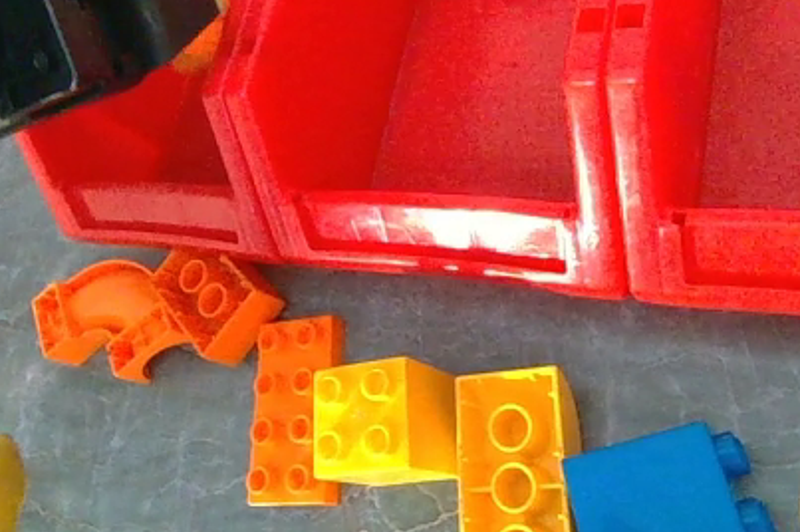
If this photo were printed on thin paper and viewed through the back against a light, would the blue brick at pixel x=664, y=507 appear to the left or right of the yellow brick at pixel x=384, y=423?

Left.

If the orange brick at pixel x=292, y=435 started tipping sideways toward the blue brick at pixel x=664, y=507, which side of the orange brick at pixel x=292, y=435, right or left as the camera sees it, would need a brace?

Right.

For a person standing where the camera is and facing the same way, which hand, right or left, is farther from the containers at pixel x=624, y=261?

Left.

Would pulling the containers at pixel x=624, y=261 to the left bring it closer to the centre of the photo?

Yes.

